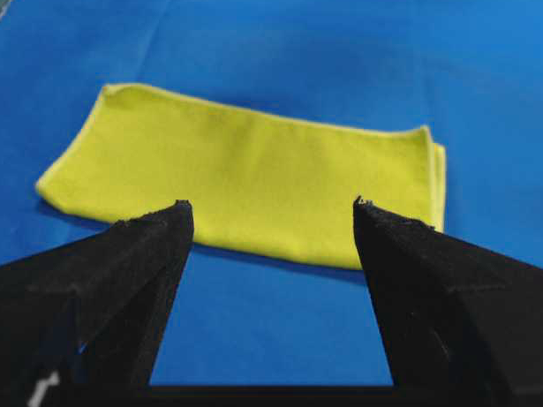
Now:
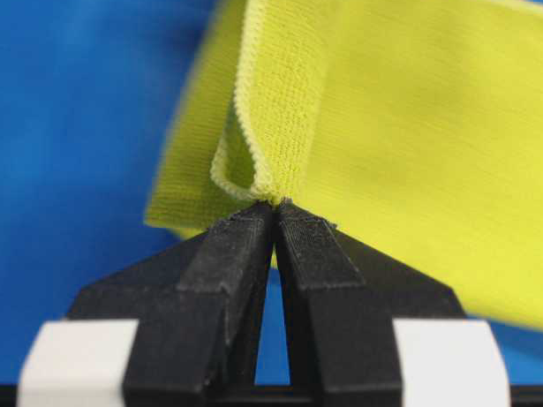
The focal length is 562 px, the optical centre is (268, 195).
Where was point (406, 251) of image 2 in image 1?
[250, 232]
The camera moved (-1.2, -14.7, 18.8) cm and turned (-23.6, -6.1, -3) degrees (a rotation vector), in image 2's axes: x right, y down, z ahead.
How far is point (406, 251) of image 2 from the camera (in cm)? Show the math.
In image 1: (250, 232)
Lens distortion: small
Corrected for the turn = (250, 232) rotated by (23.6, 6.1, 3) degrees = (316, -7)
Shift in y = -7 − 251 = -258 px
Pixels from centre = -7 − 195 = -202 px
Depth = (focal length × move down − pixels from centre × move ahead) / shift = (562 × (-14.7) − (-202) × 18.8) / (-258) = (-8261.4 − (-3797.6)) / (-258) = -4463.8 / (-258) = 17.3 cm
